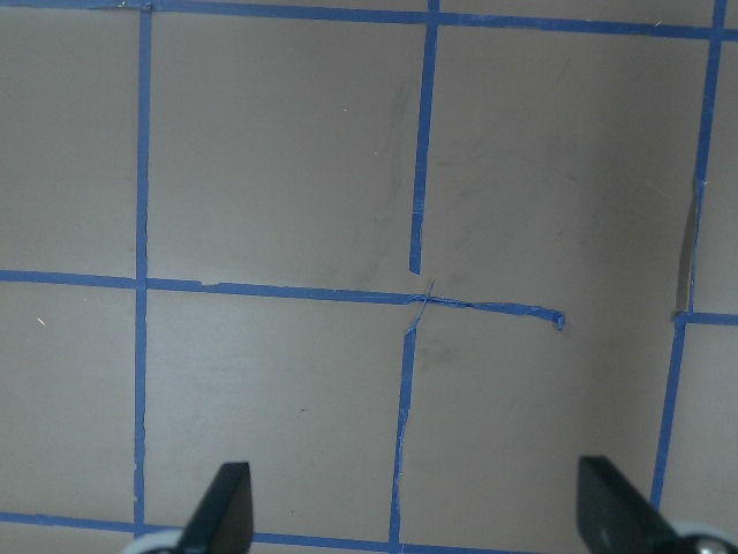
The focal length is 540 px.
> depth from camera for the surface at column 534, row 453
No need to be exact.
49 cm
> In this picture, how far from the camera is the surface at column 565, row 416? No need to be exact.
49 cm
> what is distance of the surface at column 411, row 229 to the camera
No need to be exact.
47 cm
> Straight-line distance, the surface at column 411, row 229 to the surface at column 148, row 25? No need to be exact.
28 cm
